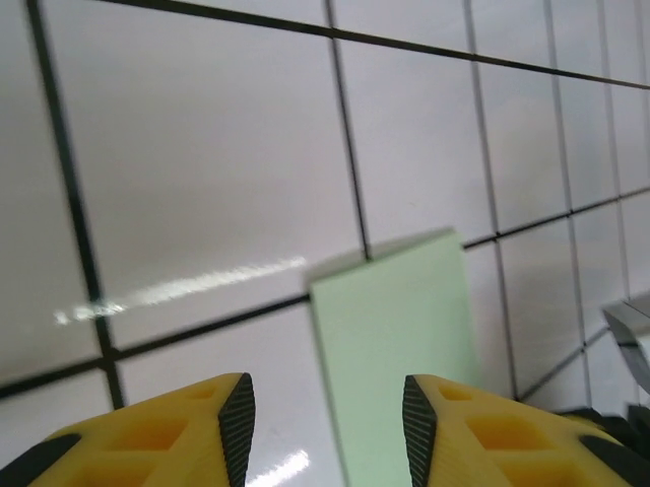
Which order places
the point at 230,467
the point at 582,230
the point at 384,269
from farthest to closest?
the point at 582,230 → the point at 384,269 → the point at 230,467

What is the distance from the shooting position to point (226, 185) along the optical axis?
13.1 centimetres

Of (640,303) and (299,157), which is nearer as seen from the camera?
(299,157)

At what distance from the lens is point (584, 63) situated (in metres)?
0.308

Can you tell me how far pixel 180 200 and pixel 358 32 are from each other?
0.105 meters

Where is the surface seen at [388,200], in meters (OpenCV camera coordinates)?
(0.029, -0.020, 0.176)

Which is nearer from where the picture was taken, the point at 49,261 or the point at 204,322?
the point at 49,261

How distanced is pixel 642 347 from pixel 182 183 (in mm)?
197

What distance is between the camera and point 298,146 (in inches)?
5.84

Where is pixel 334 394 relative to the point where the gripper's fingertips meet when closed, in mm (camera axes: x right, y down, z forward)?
(3, 23, 62)

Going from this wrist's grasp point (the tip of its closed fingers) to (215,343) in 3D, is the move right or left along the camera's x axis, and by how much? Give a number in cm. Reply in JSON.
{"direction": "left", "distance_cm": 3.6}

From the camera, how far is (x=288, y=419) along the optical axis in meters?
0.143

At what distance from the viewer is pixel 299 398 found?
0.146m

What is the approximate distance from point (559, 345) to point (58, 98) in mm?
304

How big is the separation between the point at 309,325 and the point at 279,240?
1.32 inches

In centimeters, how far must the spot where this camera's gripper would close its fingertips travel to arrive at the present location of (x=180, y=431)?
3.6

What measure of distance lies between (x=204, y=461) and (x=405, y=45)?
18.6 cm

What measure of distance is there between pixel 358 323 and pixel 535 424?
3.92 inches

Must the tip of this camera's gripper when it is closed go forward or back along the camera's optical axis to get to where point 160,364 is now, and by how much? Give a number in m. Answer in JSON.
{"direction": "forward", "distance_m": 0.024}

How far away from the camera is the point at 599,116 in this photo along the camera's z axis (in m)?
0.324

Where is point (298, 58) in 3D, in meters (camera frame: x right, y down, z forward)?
(-0.009, -0.070, 0.149)

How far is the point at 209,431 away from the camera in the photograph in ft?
0.212

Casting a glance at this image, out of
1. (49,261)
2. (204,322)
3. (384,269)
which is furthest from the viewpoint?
(384,269)

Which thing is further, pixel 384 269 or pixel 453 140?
pixel 453 140

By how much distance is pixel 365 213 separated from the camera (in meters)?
0.167

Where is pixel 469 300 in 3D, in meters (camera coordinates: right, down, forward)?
(0.077, 0.029, 0.210)

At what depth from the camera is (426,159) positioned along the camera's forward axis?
19.2 centimetres
